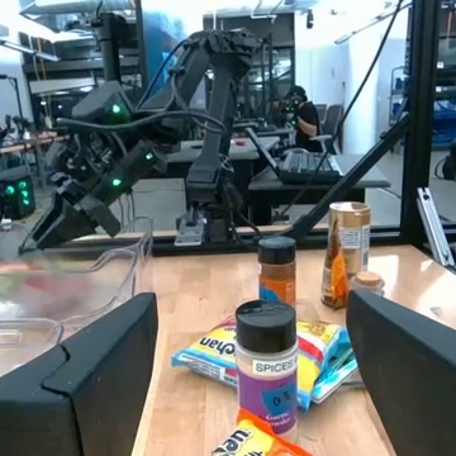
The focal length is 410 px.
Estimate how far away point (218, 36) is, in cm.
69.7
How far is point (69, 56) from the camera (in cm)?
480.6
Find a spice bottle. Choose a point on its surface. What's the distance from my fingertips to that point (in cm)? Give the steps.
Where the fingertips would meet: pixel (249, 303), depth ≈ 11.0 cm
Spice bottle: pixel (265, 317), depth ≈ 29.3 cm
Forward = object depth - fingertip depth = 29.3 - 11.0 = 18.3 cm
Right of the fingertips ≈ 2.9 cm
Down from the fingertips ≈ 4.2 cm
Straight-line distance = sqrt(forward^2 + right^2 + down^2) = sqrt(18.3^2 + 2.9^2 + 4.2^2) = 19.0 cm
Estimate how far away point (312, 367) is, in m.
0.363
